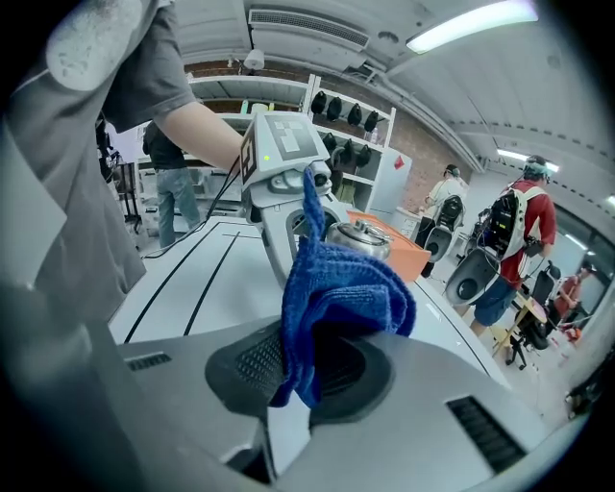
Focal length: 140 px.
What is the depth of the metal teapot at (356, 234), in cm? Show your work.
True size ≈ 5.3 cm
Opposite edges: (331, 226), (390, 247)
Apparent size = √((390 − 331)² + (247 − 226)²) = 63 px
Distance from the camera = focal length × true size / apparent size = 140 × 5.3 / 63 = 11.8 cm
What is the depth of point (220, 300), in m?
0.178
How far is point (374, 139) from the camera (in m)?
1.460
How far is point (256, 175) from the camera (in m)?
0.116
